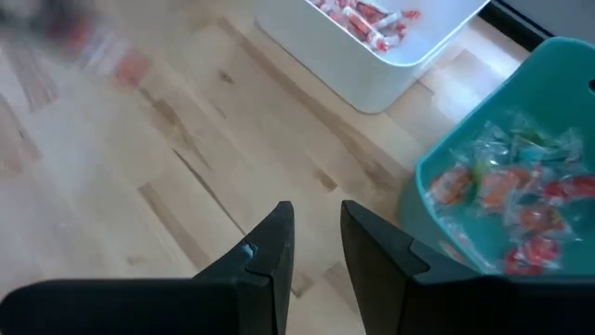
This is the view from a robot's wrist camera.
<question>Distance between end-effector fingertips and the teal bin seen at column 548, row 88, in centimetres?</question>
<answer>About 27 centimetres.</answer>
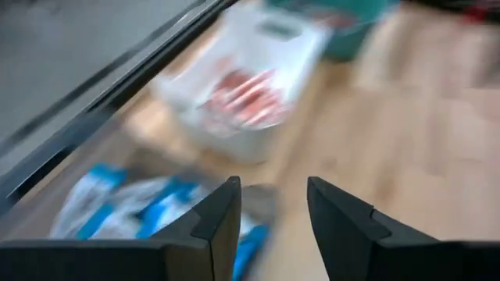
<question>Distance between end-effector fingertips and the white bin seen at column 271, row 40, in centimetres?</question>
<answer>About 31 centimetres.</answer>
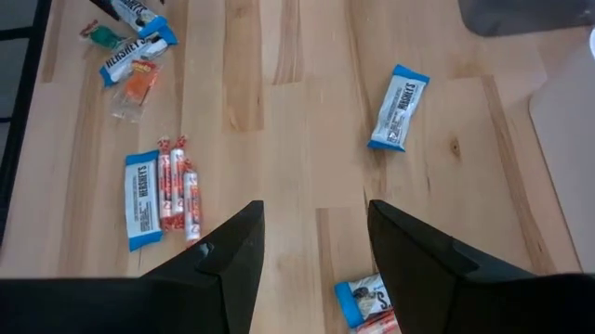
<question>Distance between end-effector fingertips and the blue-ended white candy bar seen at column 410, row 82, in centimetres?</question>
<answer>About 21 centimetres.</answer>
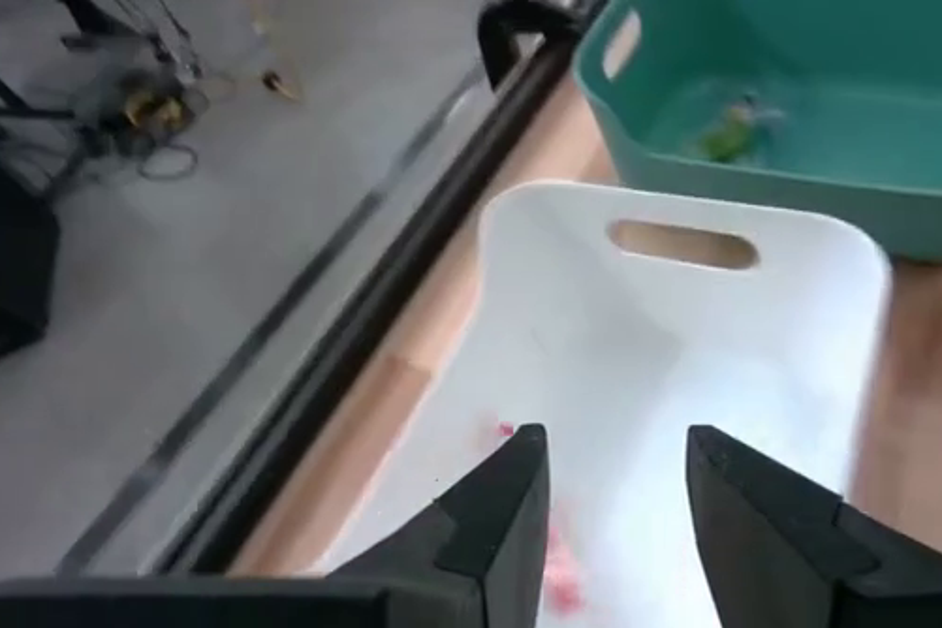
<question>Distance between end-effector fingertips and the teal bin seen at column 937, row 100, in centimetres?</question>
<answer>About 31 centimetres.</answer>
